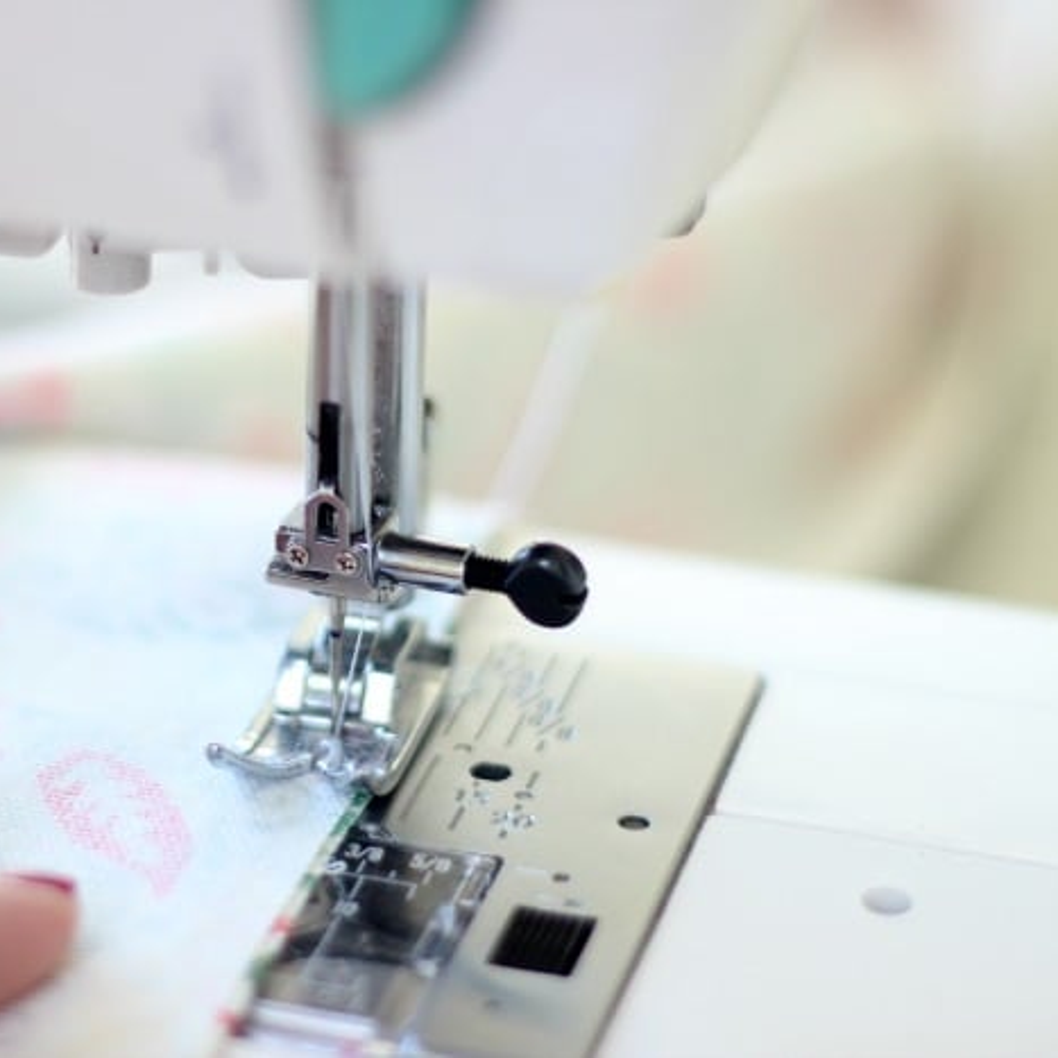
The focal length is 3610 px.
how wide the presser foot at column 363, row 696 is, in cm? I'd estimate 1.9 cm.
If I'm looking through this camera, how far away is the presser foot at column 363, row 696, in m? The camera is 0.370 m from the presser foot at column 363, row 696.
